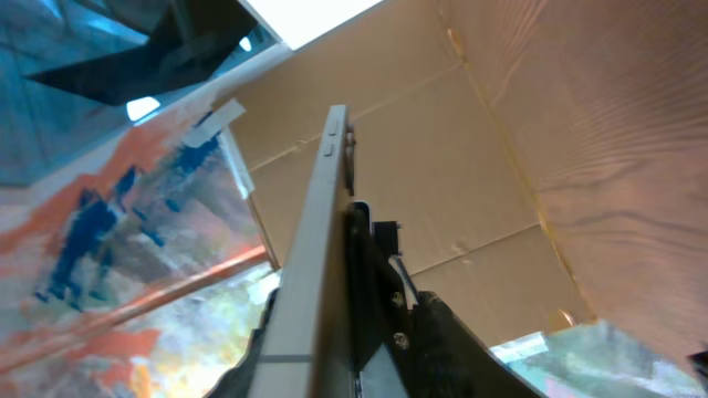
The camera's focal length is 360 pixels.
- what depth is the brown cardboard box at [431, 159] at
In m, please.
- In this image, the depth of the brown cardboard box at [431, 159] is roughly 0.785 metres.
